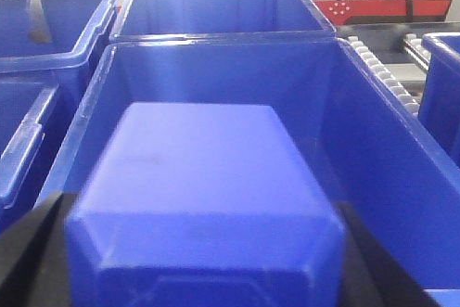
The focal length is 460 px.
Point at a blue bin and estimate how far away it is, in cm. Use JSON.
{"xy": [202, 4], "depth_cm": 108.9}
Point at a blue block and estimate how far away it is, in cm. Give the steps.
Position in the image: (204, 229)
Endpoints: (68, 237), (342, 237)
Apparent size = 342 − 68 = 274 px
Real size ≈ 4.2 cm
Depth = focal length × real size / apparent size = 460 × 4.2 / 274 = 7.1 cm
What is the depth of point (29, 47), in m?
0.876
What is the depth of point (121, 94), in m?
0.636
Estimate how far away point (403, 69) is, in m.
1.160
